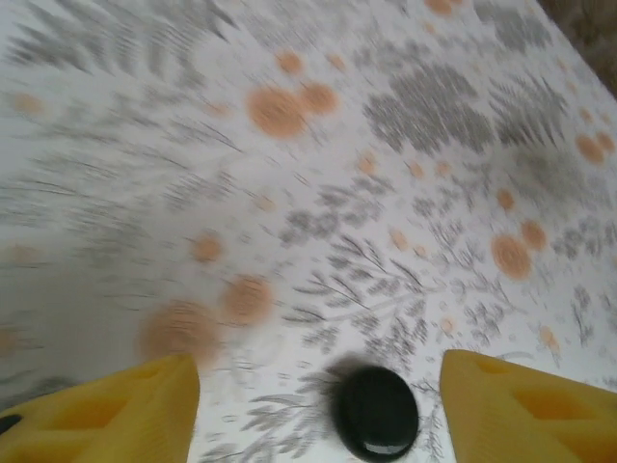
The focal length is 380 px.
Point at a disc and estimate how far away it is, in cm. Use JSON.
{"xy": [376, 414], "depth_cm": 19.5}
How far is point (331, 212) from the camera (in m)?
0.261
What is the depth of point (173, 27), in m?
0.277
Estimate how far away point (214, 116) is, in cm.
25.9
